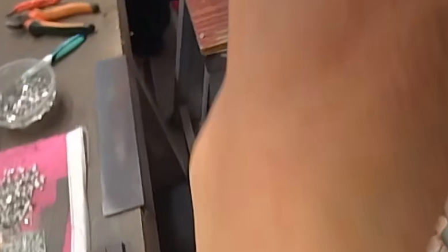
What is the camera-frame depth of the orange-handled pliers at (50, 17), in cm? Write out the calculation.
Edge pixels: (5, 21), (98, 12)
Actual size across the line of sight: about 15.5 cm
Size in pixels = sqrt((98 - 5)^2 + (21 - 12)^2) = 93 px
Focal length: about 370 px
Distance = focal length * actual size / size in pixels = 370 * 15.5 / 93 = 61.7 cm
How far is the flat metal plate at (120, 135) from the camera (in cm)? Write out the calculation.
Edge pixels: (106, 59), (124, 211)
Actual size across the line of sight: about 20.8 cm
Size in pixels = sqrt((124 - 106)^2 + (211 - 59)^2) = 153 px
Distance = focal length * actual size / size in pixels = 370 * 20.8 / 153 = 50.3 cm
